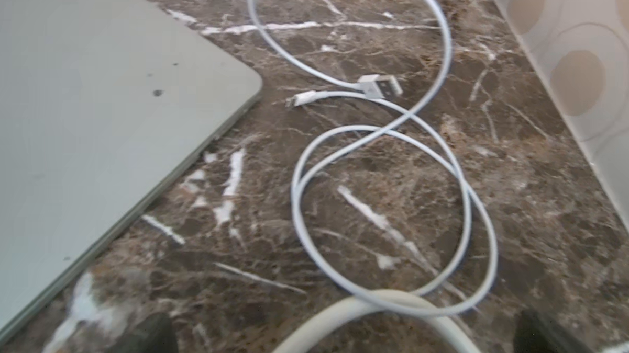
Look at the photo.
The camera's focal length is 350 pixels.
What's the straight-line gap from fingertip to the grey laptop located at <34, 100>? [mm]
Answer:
167 mm from the fingertips.
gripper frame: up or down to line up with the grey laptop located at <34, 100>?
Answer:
You'd move up.
